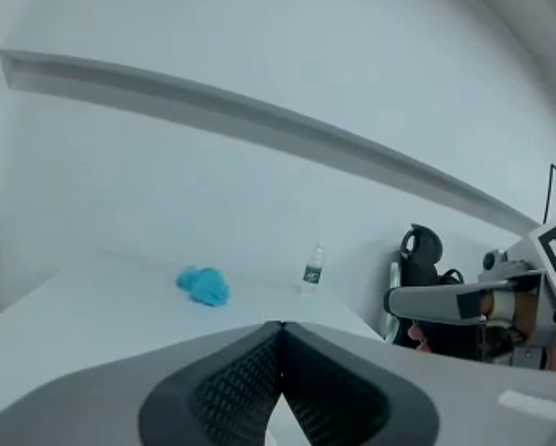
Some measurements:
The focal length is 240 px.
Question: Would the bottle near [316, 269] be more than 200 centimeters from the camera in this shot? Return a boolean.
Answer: False

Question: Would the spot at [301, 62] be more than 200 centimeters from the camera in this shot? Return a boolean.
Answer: False

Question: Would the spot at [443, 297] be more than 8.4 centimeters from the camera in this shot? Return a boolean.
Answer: True

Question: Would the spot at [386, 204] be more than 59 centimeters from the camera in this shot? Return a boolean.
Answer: True

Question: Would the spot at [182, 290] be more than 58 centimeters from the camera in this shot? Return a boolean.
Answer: True

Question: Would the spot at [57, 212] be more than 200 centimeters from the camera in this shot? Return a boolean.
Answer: False

